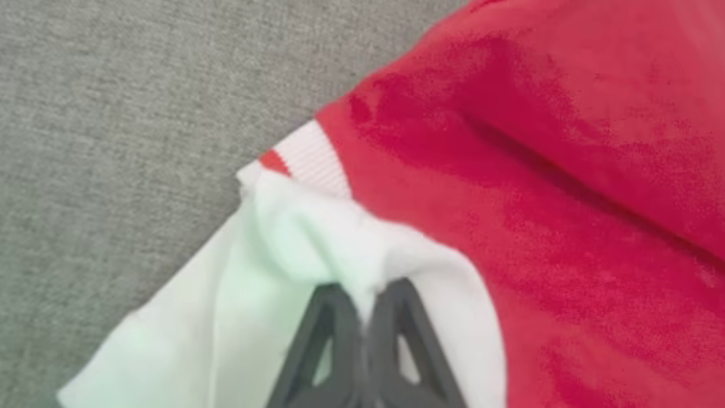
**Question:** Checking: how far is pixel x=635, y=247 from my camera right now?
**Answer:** 0.156 m.

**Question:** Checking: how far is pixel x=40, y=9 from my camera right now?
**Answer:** 0.135 m.

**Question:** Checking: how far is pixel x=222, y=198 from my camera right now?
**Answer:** 0.132 m.

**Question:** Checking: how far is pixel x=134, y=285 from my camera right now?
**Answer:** 0.122 m.

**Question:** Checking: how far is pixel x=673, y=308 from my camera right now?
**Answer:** 0.154 m.

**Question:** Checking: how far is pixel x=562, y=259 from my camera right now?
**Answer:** 0.145 m.

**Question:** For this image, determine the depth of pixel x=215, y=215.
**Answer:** 0.131 m.

